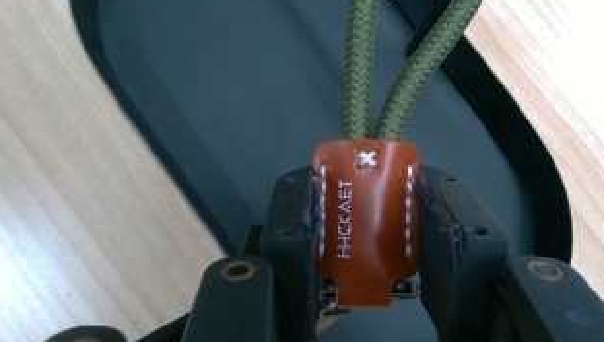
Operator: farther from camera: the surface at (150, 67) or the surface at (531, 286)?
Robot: The surface at (150, 67)
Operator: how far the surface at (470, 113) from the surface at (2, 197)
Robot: Roughly 25 centimetres
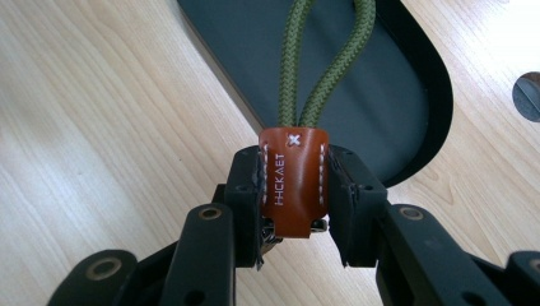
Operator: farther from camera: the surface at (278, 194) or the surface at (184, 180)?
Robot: The surface at (184, 180)
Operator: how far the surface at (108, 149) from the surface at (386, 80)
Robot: Roughly 25 centimetres
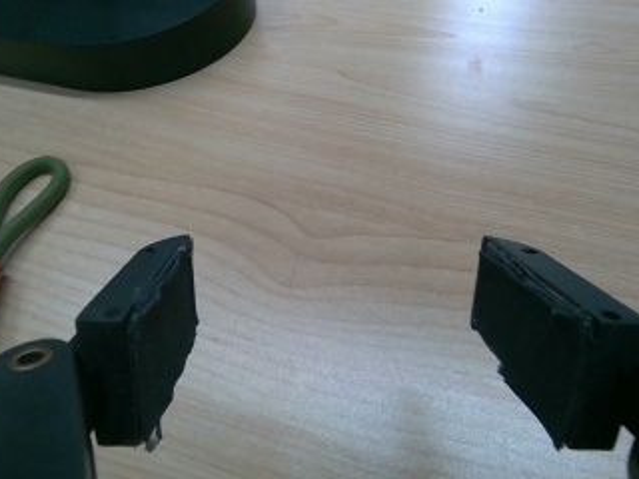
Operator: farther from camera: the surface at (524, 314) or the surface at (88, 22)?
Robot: The surface at (88, 22)
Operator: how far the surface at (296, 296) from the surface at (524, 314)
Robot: Roughly 10 centimetres
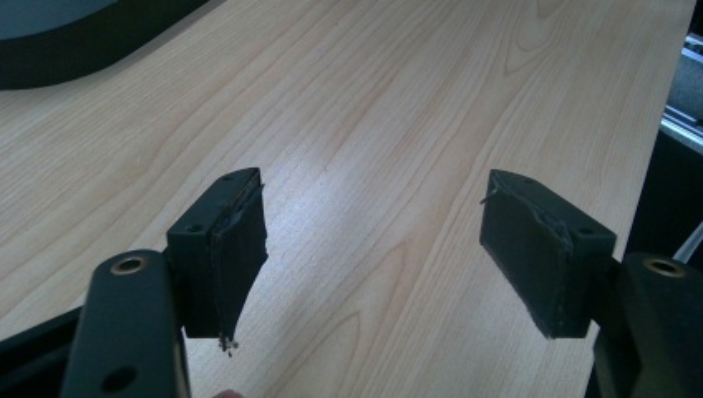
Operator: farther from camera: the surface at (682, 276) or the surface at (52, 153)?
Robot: The surface at (52, 153)
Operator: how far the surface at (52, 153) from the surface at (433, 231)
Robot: Roughly 19 centimetres
